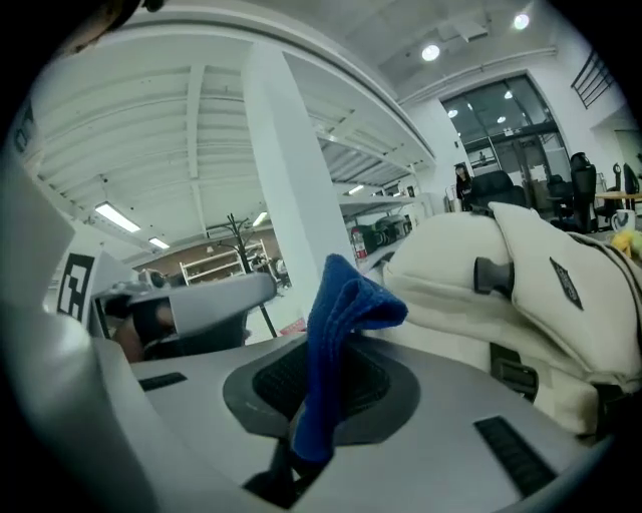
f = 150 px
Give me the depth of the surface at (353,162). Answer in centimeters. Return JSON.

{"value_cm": 123.0}

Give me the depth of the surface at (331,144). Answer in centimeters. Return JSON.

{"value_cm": 85.1}

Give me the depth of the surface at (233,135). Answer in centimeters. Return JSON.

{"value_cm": 144.2}

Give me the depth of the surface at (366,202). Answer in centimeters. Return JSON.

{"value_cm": 92.7}

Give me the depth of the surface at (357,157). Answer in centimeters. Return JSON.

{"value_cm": 114.2}

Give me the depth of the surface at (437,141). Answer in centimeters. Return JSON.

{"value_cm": 339.3}

